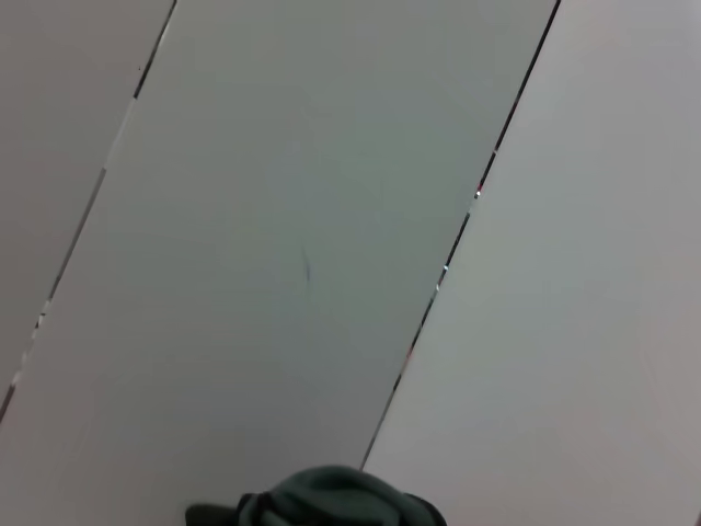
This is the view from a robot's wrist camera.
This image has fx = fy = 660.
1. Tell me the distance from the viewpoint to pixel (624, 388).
56.4 cm or so.
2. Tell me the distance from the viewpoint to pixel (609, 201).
64.6 cm or so.
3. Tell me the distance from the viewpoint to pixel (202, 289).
69.3 cm or so.
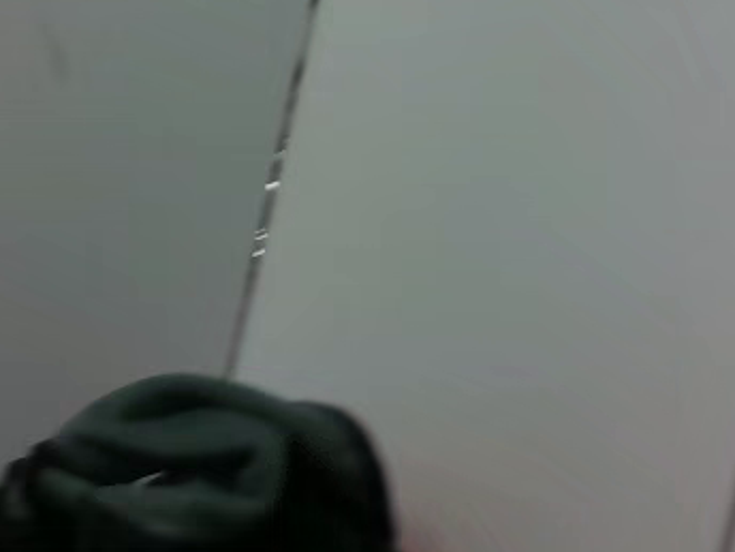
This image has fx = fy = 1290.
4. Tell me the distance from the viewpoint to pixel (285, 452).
61.0 cm or so.
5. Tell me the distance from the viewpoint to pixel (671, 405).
59.8 cm or so.
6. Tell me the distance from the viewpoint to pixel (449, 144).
72.4 cm or so.
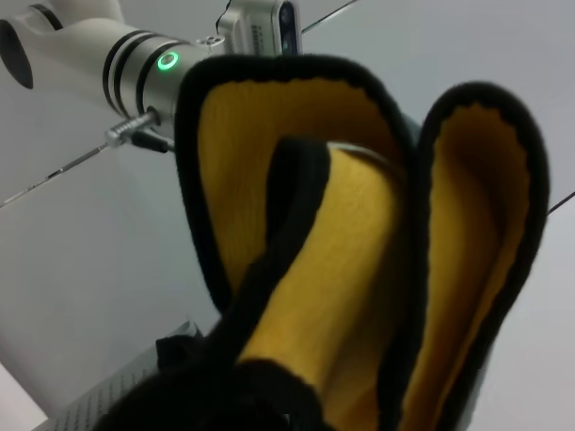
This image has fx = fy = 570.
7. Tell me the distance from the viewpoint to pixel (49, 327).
62.5 cm or so.
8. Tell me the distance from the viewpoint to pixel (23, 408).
58.0 cm or so.
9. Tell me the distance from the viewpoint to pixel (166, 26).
59.7 cm or so.
